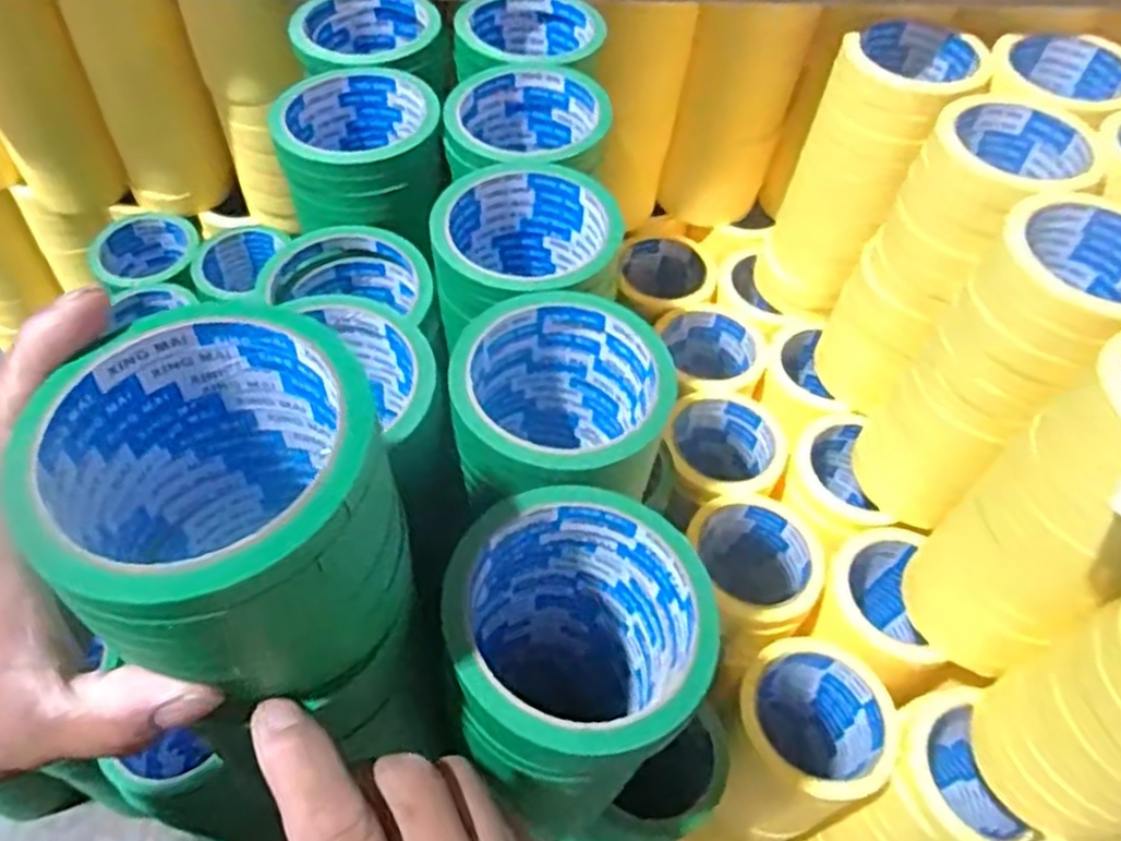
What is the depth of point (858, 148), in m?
0.60
